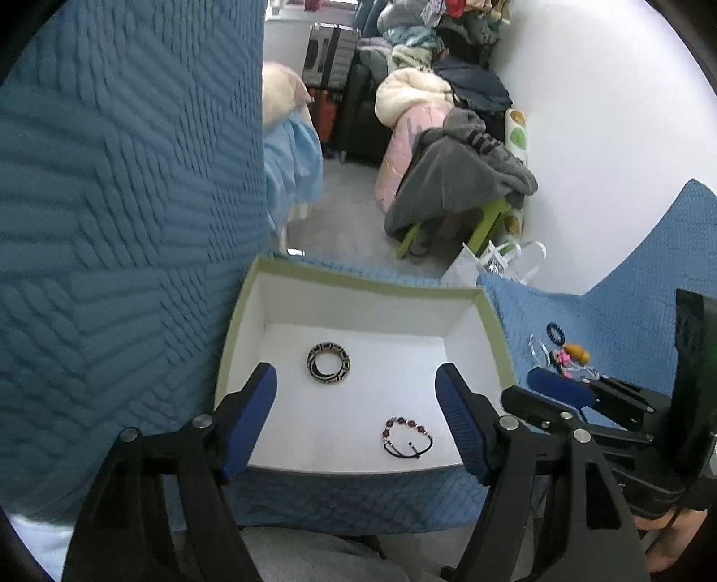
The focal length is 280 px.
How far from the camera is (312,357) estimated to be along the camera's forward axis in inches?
11.88

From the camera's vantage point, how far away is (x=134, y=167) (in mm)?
83

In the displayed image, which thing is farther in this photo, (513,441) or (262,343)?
(262,343)

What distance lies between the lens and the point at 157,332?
0.117 meters

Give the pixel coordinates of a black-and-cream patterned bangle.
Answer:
(328,368)

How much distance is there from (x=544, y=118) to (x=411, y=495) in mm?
1243

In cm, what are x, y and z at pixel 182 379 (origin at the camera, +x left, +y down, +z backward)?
(10.6, 5.1, -13.9)

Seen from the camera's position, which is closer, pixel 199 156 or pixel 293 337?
pixel 199 156

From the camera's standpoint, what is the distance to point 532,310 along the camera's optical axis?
0.453m

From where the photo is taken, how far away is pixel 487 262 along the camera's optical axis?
31.24 inches

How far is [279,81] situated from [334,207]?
87.7cm

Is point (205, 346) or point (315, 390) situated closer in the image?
point (205, 346)

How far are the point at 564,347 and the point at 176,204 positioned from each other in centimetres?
58.9

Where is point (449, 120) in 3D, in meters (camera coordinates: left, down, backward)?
(-0.310, -0.575, -0.735)

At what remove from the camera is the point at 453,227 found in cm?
116.6

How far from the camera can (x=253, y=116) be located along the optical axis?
0.205 metres

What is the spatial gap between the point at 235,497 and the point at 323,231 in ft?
3.326

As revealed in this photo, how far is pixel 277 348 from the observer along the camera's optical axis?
0.303 m
